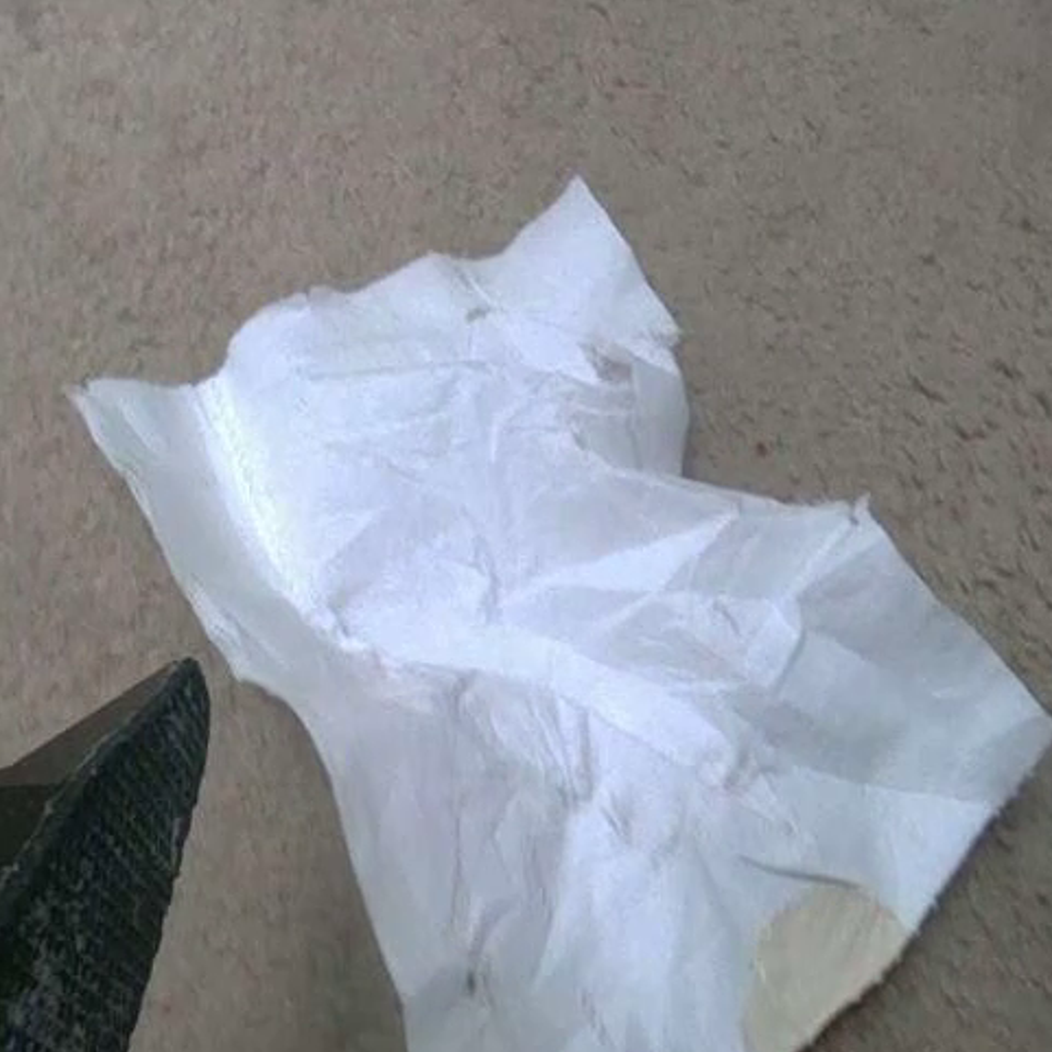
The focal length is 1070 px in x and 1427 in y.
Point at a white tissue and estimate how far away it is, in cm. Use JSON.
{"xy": [580, 725], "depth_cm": 18.0}
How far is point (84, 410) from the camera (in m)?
0.21
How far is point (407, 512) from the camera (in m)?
0.19
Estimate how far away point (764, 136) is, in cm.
25.5
